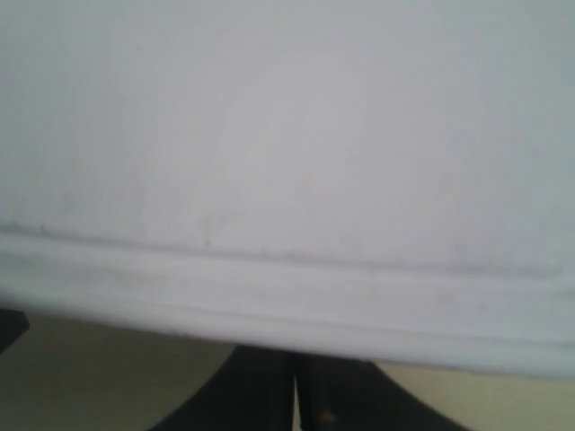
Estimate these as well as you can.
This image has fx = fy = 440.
Comparing the spot at (84, 376) with the spot at (257, 398), the object at greater depth is the spot at (84, 376).
The depth of the spot at (86, 397) is 17.0 cm.
The spot at (389, 389) is at a depth of 7.1 cm.
Measured from the camera, the spot at (114, 382) is 16.7 cm away.
In this image, the depth of the spot at (391, 396) is roughly 6.9 cm.
The spot at (128, 395) appears at a camera distance of 16.6 cm.
In the real scene, the spot at (257, 398) and the spot at (389, 389) are separated by 2.1 cm, point to point.
